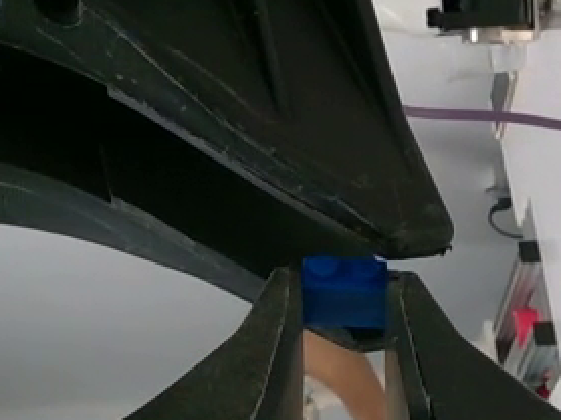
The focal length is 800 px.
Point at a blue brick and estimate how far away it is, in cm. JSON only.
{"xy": [346, 293], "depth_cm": 14.3}
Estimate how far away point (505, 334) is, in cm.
115.3
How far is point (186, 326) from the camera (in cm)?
176.7
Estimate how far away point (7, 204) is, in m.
0.172
